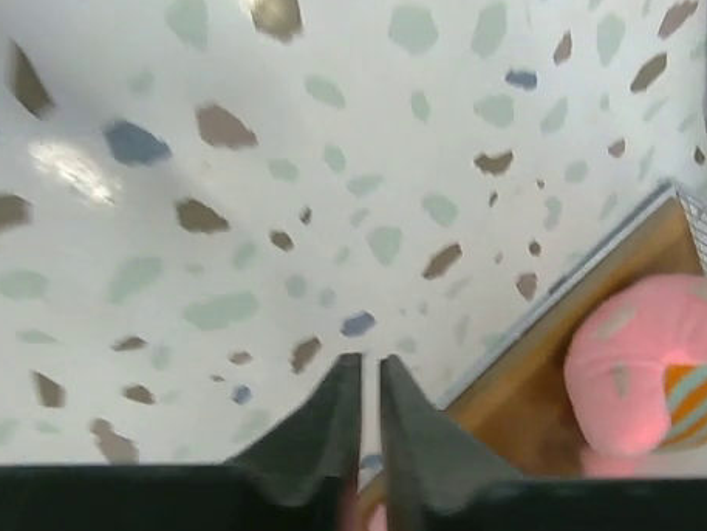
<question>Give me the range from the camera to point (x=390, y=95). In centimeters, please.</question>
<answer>Measured from the camera, point (x=390, y=95) is 20.8 centimeters away.</answer>
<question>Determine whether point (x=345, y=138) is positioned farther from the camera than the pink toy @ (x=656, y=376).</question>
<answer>Nope</answer>
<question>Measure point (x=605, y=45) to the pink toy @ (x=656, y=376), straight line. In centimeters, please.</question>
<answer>A straight line from point (x=605, y=45) to the pink toy @ (x=656, y=376) would be 14.5 centimeters long.</answer>
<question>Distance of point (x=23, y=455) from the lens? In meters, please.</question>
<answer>Along the camera's viewing axis, point (x=23, y=455) is 0.220 meters out.</answer>
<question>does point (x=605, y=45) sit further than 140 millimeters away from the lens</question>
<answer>Yep</answer>
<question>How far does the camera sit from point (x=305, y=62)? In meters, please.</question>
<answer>The camera is separated from point (x=305, y=62) by 0.189 meters.</answer>
